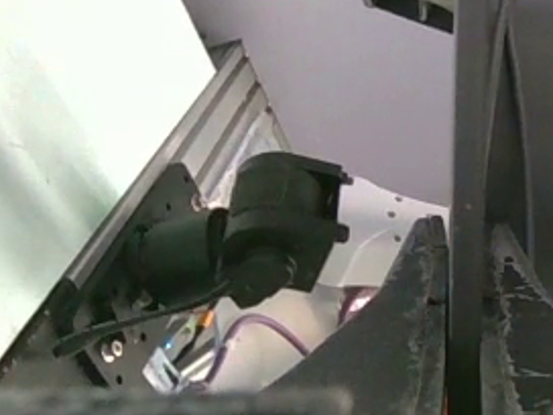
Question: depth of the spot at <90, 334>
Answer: Maybe 58.0 cm.

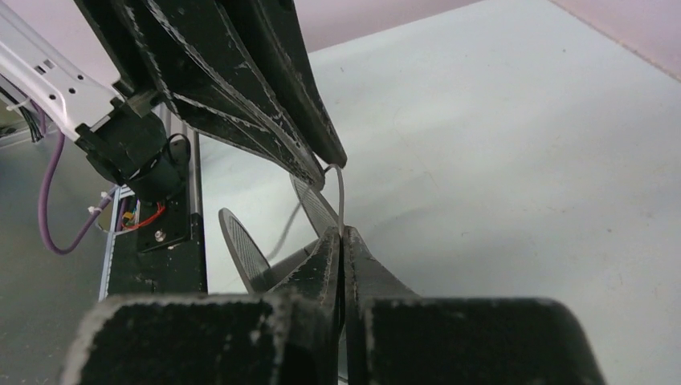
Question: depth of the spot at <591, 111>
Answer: Maybe 48.4 cm.

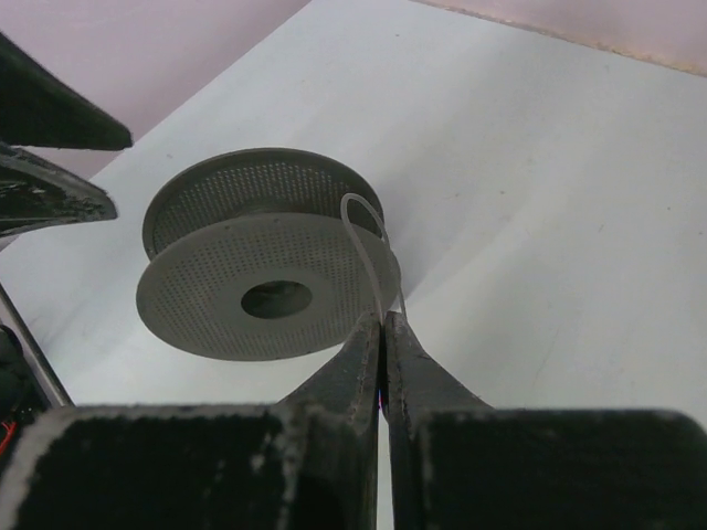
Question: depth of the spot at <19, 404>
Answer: Maybe 50.7 cm.

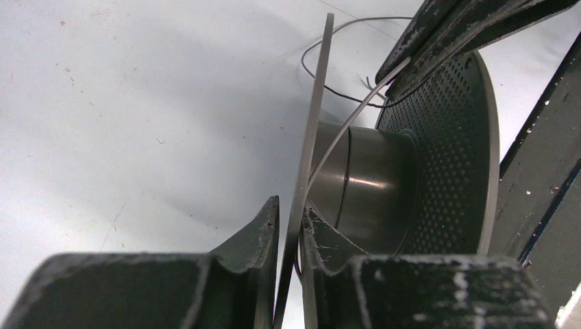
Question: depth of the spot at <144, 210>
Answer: Maybe 30.0 cm.

